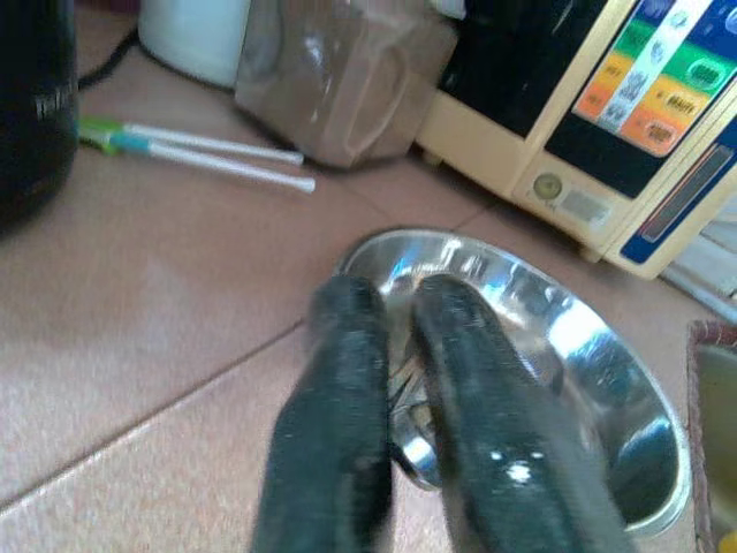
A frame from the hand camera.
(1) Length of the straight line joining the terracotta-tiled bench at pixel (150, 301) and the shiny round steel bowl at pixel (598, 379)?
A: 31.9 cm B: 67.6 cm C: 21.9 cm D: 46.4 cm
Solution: C
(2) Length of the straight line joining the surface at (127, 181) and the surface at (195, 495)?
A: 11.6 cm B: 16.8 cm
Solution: B
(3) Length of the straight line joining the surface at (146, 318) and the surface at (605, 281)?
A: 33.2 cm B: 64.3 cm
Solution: A
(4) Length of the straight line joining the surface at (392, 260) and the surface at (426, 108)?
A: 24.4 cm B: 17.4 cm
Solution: B
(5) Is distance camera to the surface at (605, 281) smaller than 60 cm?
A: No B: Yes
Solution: B
